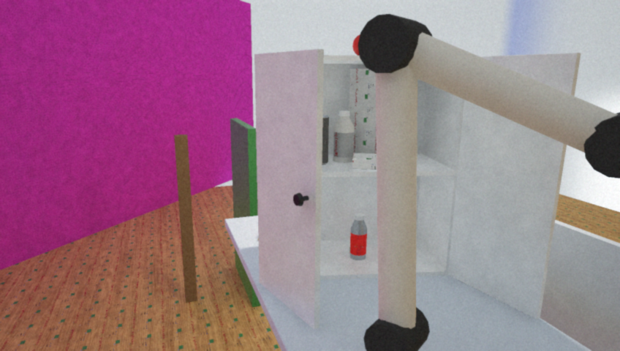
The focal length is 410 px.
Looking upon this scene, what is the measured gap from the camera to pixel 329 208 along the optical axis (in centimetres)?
133.6

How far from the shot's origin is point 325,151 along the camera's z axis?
1.13m

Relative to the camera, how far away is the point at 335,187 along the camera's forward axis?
1.32m

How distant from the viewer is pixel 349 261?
3.964 feet

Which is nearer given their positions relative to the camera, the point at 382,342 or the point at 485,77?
the point at 485,77

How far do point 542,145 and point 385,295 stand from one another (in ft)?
1.65

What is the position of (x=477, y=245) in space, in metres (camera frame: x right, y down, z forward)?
(0.427, 0.178, 1.059)

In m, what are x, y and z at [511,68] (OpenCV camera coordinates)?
(0.450, -0.239, 0.926)

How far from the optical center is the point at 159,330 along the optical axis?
2476mm

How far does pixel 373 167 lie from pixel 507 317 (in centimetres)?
47.1

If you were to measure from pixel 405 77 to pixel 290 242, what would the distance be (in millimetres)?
480

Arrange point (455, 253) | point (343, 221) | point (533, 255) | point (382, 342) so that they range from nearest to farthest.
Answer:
point (382, 342) → point (533, 255) → point (455, 253) → point (343, 221)

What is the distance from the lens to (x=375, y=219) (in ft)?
4.46

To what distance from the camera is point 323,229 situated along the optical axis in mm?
1351

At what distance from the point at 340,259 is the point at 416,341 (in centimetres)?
54.8

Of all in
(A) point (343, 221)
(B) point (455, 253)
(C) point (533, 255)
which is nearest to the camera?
(C) point (533, 255)

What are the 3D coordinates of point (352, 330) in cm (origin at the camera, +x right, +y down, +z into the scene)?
(9.3, 33.7, 90.2)

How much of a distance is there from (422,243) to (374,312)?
16.88 inches

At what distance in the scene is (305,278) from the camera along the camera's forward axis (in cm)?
89.9

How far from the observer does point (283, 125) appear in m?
0.90

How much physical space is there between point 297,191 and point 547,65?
0.58 m

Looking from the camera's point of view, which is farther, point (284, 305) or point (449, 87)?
point (284, 305)
